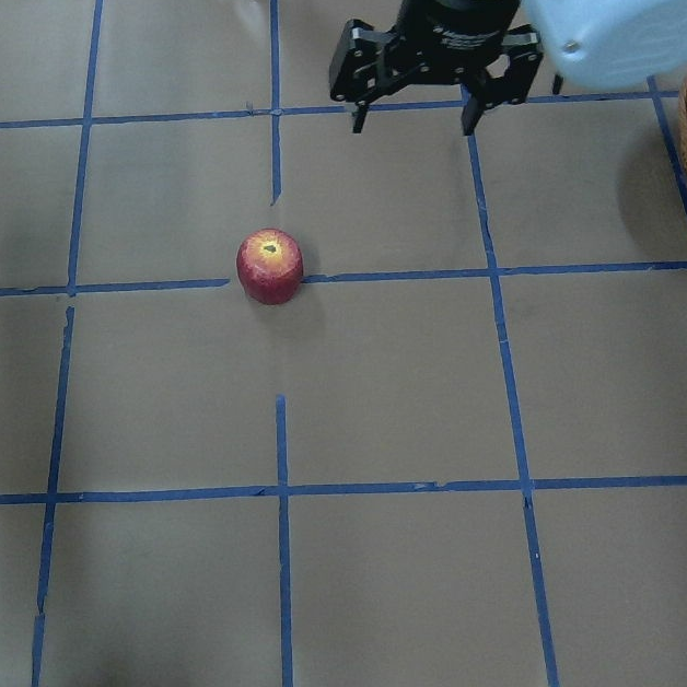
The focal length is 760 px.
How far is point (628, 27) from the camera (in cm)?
31.7
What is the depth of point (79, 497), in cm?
79.6
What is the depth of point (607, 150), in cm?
93.3
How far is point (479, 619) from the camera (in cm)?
72.5
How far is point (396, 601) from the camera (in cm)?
73.7
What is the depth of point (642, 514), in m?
0.757
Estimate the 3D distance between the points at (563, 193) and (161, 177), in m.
0.487
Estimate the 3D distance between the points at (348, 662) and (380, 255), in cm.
43.1
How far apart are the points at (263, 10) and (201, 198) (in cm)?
30.2
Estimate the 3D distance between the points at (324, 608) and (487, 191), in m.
0.507
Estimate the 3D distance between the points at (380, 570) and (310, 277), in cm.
32.1
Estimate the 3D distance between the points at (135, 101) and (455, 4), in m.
0.596
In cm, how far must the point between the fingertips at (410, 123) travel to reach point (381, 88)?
7.7
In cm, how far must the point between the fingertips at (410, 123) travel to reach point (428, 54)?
12.7
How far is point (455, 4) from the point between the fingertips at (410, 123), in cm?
16.2
